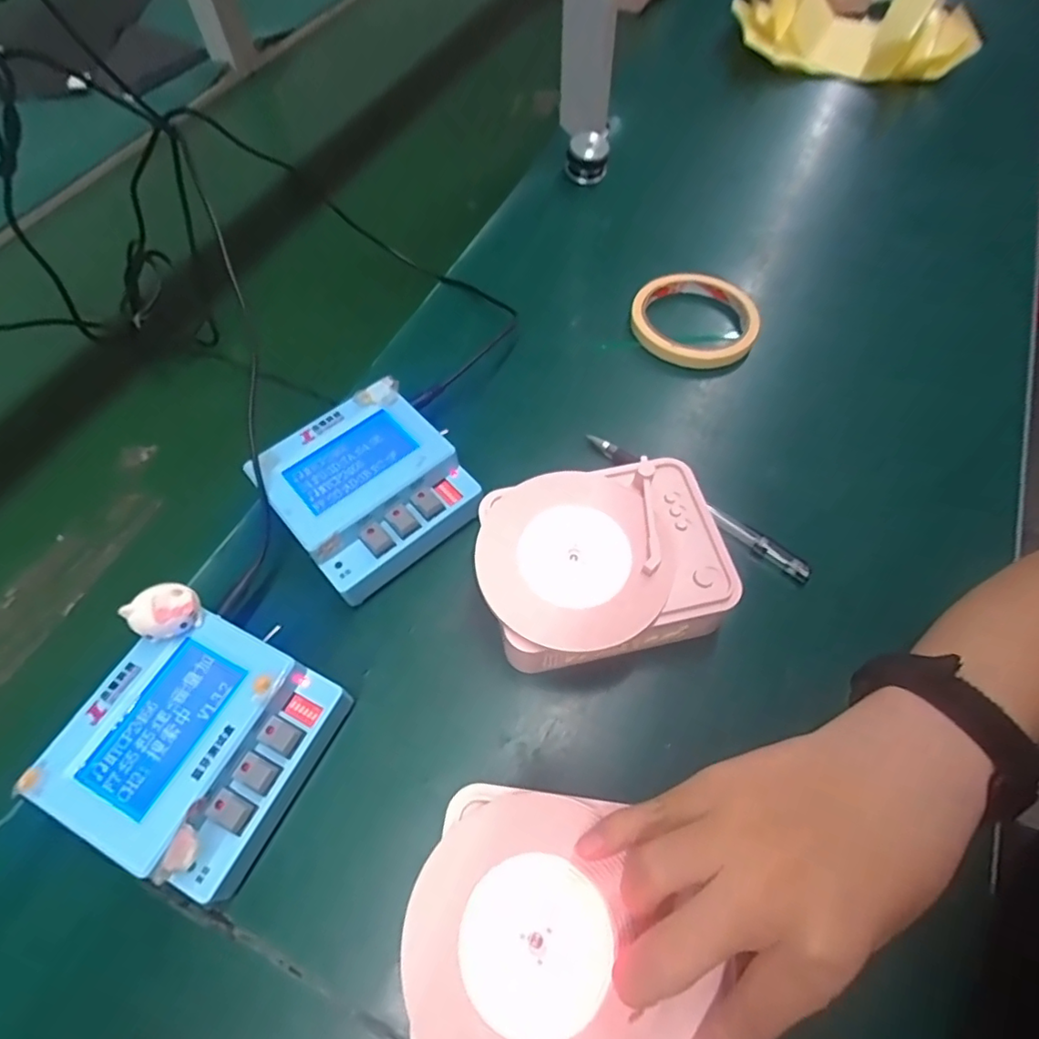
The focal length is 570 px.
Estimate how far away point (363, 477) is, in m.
0.320
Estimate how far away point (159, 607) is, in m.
0.260
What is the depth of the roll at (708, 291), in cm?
43.9
